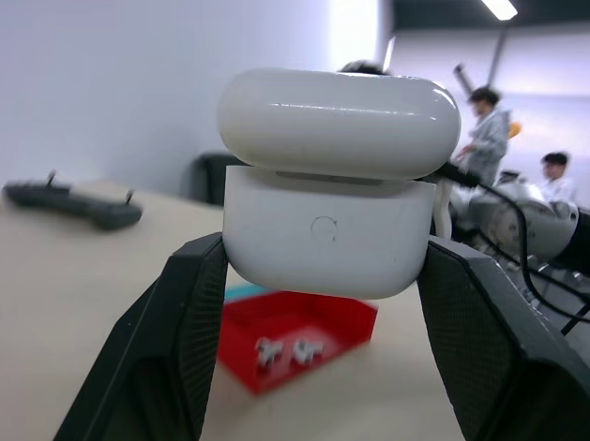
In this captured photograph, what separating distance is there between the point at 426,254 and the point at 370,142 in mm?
35

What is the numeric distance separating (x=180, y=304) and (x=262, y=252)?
29 millimetres

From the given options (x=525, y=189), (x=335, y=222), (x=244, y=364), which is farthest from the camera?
(x=525, y=189)

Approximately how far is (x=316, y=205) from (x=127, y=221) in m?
0.563

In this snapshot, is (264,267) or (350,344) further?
(350,344)

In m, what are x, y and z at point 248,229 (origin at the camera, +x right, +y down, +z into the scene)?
(-0.012, 0.002, 0.091)

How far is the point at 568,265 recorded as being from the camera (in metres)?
0.352

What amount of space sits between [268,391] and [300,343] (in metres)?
0.066

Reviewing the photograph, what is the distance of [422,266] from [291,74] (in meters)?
0.057

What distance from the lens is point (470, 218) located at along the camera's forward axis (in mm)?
371

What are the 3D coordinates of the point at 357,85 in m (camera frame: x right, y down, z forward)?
(0.013, -0.028, 0.076)

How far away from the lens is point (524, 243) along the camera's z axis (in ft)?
1.088

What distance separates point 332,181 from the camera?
0.088 m

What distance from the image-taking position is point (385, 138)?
0.075m

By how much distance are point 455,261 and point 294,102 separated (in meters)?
0.047

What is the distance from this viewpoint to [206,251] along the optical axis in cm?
8.5

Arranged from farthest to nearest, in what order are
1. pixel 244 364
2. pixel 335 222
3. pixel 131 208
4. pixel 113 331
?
pixel 131 208, pixel 244 364, pixel 335 222, pixel 113 331

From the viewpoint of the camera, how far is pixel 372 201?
0.281 ft

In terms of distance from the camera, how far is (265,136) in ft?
0.253

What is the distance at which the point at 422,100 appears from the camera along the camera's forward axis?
74mm

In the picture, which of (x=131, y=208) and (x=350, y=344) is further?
(x=131, y=208)

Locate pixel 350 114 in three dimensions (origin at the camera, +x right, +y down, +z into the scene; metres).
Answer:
(0.011, -0.021, 0.075)

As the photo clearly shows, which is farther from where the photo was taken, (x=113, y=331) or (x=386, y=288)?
(x=386, y=288)
